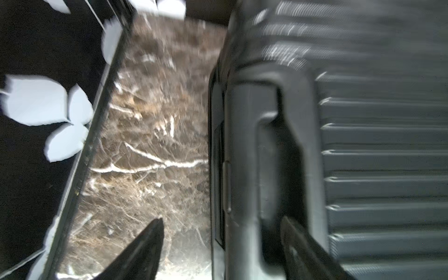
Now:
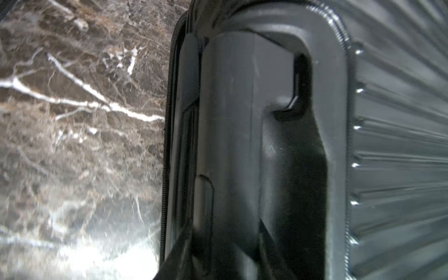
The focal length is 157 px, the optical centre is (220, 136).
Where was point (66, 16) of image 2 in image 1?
[129, 115]
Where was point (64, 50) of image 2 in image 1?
[133, 137]
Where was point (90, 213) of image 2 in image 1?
[169, 246]
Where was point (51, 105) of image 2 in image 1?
[132, 175]
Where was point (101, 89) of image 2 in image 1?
[157, 154]
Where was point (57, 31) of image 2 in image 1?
[127, 126]
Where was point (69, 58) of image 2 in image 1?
[136, 141]
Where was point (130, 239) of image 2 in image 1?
[200, 263]
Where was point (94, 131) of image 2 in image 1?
[159, 185]
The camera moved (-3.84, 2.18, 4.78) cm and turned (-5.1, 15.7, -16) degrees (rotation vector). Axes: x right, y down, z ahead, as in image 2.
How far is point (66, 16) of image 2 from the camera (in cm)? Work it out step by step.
Same point in image 1: (129, 115)
Lens distortion: small, but non-square pixels can throw off triangulation
Depth by eye ≈ 20.7 cm
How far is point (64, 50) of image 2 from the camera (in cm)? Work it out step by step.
Same point in image 1: (133, 137)
Lens distortion: small, but non-square pixels can throw off triangulation
Depth by eye ≈ 20.4 cm
